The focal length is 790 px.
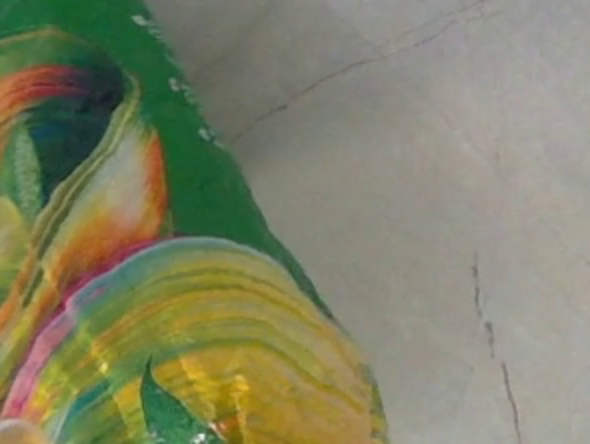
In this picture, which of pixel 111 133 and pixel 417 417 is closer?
pixel 111 133

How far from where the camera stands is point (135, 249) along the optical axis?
0.088 metres

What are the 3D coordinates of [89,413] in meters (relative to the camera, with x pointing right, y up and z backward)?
(-0.023, -0.021, -0.086)

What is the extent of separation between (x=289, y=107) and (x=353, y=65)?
1.6cm

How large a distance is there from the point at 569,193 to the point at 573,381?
0.036m

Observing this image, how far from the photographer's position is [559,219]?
0.479ft

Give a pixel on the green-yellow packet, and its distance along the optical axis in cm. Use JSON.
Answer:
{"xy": [105, 361], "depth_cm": 8.6}

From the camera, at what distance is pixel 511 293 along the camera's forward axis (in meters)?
0.152

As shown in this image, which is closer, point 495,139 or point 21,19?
point 21,19

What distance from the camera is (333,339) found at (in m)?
0.092

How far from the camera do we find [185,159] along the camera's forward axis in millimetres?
94

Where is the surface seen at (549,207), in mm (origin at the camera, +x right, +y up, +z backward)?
(47, 3, -146)

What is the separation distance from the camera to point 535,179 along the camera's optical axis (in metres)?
0.146

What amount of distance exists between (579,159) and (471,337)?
1.59 inches

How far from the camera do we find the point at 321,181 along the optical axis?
162mm

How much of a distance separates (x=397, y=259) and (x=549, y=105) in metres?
0.041

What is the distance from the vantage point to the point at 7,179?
0.313 ft
